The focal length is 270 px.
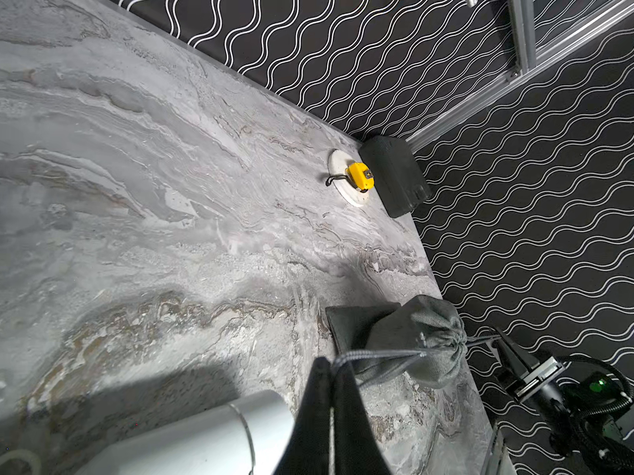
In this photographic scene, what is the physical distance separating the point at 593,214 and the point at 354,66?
596mm

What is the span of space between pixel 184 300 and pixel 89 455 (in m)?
0.104

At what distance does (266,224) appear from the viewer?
353 mm

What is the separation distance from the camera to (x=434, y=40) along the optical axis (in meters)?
0.483

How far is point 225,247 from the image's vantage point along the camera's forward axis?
0.984ft

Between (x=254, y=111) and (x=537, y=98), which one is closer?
(x=254, y=111)

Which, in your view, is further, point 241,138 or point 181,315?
point 241,138

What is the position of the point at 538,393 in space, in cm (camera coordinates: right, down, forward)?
(38.8, 25.5, 45.1)

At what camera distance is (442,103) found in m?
0.680

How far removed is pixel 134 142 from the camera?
0.271 m

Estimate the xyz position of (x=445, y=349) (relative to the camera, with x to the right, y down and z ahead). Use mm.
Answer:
(169, 136, 341)

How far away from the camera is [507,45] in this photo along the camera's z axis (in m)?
0.555

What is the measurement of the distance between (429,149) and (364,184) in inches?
15.21

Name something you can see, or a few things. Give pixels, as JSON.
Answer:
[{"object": "thin grey drawstring cord", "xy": [384, 354]}]

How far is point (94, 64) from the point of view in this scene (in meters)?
0.270

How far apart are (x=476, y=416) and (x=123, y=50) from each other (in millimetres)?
855

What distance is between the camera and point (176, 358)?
23.2cm

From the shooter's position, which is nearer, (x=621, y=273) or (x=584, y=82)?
(x=621, y=273)
